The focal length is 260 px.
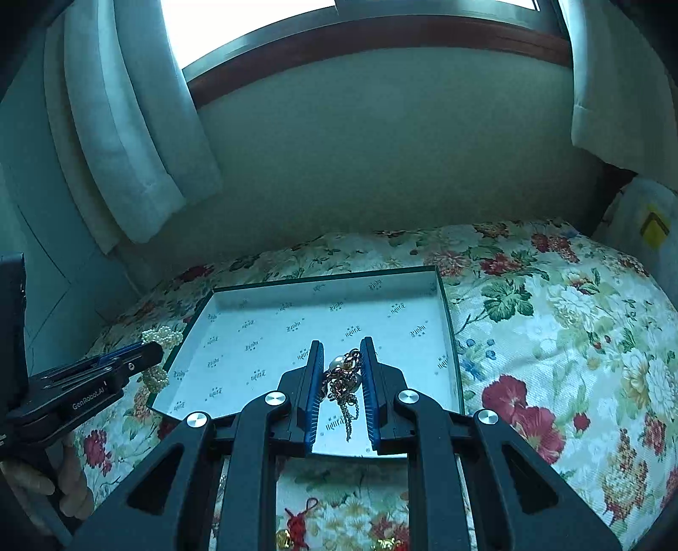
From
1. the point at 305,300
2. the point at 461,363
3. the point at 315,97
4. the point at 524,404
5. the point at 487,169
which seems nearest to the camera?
the point at 524,404

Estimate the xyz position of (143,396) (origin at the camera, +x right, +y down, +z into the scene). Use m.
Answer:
(-0.293, 0.166, 0.271)

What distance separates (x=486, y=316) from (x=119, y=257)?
3.159ft

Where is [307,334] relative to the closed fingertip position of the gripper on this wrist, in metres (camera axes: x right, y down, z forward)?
(-0.043, 0.024, 0.176)

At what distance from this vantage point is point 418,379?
226mm

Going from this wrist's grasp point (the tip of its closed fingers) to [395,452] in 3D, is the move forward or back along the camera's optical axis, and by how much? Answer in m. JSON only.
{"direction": "back", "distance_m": 0.063}

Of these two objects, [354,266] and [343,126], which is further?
[343,126]

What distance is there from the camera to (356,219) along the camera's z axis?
1.768 ft

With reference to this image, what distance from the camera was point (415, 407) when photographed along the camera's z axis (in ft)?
0.237

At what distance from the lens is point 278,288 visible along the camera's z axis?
350mm

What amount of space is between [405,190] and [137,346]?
50.3 cm

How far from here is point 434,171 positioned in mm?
457

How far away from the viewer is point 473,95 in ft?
1.135

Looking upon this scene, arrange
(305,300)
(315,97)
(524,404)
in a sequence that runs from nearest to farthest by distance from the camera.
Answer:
(524,404), (305,300), (315,97)

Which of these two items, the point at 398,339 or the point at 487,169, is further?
the point at 487,169

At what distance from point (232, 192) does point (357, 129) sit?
0.296 m

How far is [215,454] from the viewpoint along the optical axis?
61mm

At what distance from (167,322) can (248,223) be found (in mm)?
284

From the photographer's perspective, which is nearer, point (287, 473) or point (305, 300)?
point (287, 473)

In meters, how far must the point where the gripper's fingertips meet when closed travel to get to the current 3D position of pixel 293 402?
0.053

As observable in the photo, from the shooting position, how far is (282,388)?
0.285ft

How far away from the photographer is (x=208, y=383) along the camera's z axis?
274 millimetres

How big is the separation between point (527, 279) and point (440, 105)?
34.2 centimetres

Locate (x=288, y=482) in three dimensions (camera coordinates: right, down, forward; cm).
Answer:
(-4.7, 17.2, 17.3)

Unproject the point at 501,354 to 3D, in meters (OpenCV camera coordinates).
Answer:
(0.159, 0.071, 0.219)

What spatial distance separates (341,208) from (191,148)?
0.331 meters

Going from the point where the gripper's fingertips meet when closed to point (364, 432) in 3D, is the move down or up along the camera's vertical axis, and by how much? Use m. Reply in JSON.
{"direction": "down", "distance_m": 0.092}
